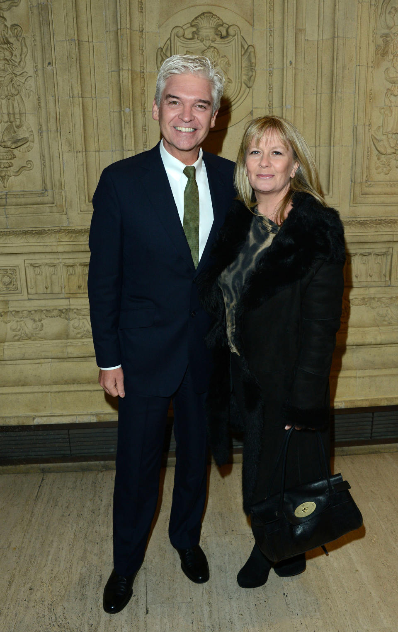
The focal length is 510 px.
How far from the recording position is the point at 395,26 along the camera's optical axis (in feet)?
10.4

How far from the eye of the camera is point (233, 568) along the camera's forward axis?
8.11 feet

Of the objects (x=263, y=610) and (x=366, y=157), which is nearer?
(x=263, y=610)

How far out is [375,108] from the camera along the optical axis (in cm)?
329

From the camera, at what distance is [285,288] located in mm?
1862

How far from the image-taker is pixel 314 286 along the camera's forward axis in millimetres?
1832

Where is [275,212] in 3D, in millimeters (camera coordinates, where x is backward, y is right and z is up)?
(-2014, 303, 413)

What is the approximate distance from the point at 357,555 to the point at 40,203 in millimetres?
2797

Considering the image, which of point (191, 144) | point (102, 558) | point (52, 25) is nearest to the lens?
point (191, 144)

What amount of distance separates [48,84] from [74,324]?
5.05 ft

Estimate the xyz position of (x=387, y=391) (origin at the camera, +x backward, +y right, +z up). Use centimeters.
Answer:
(-350, 130, -53)

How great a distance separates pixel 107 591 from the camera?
2.28 meters

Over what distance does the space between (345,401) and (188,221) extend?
2002 mm

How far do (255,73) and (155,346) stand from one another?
2.06 meters

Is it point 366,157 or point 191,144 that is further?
point 366,157

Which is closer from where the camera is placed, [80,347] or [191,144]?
[191,144]

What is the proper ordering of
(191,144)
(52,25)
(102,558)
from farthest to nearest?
1. (52,25)
2. (102,558)
3. (191,144)

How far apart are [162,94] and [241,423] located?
1.45 meters

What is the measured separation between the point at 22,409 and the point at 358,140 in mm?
2852

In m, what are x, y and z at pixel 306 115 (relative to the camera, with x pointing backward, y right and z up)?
(-3.29, 0.70, 1.31)

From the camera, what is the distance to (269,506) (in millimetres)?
1973

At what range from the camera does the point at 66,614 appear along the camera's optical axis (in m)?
2.21

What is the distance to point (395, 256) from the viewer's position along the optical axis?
3.54 metres
